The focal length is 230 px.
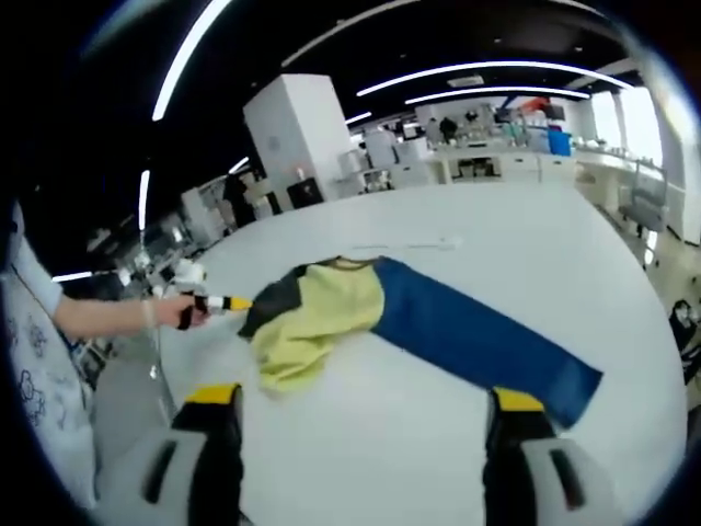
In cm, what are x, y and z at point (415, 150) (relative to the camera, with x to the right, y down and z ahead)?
(56.4, -137.4, 206.3)

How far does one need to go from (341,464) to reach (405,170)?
99.62 inches

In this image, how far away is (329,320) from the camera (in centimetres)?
35.3

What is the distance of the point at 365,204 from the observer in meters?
0.980

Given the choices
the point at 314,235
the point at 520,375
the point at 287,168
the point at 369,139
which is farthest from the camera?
the point at 287,168

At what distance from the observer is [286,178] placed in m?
2.927

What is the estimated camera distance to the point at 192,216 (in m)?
4.416

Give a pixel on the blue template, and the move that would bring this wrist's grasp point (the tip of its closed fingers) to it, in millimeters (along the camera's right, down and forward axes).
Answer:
[483, 340], offset (142, 17, 126)

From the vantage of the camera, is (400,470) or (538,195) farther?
(538,195)

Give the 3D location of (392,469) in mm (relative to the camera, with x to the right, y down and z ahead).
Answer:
(29, 173, 160)

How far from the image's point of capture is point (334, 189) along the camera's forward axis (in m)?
2.905

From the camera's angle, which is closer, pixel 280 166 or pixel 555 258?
pixel 555 258

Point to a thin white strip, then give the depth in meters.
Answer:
(411, 243), 0.531 meters

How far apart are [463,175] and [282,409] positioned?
5076mm

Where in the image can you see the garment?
(312, 318)

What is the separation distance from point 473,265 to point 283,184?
3289 mm

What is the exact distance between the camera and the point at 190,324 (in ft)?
1.281

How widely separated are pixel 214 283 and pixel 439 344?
2.866 feet

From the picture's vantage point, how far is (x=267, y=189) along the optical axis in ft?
10.640

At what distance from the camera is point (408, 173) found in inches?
88.39
